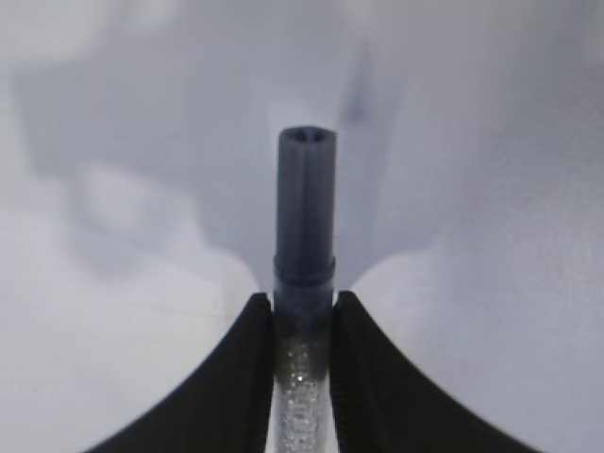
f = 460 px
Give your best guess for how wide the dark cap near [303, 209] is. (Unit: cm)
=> My estimate is 1.2 cm.
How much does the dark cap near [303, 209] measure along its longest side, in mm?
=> 35 mm.
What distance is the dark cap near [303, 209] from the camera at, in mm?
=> Roughly 96 mm from the viewpoint.
